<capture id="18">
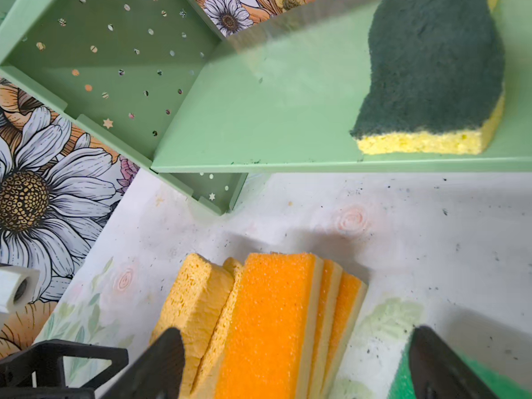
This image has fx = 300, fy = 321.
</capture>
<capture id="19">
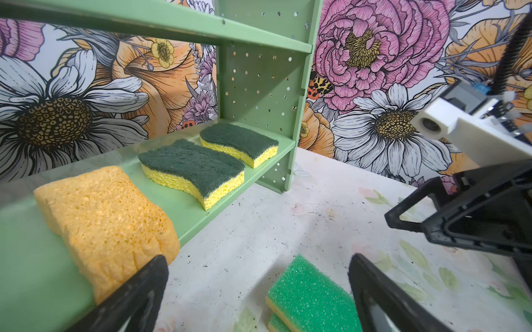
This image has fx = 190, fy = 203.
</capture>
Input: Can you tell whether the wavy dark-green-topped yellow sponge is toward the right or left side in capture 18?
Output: right
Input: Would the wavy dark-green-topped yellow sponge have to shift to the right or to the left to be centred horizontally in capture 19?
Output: right
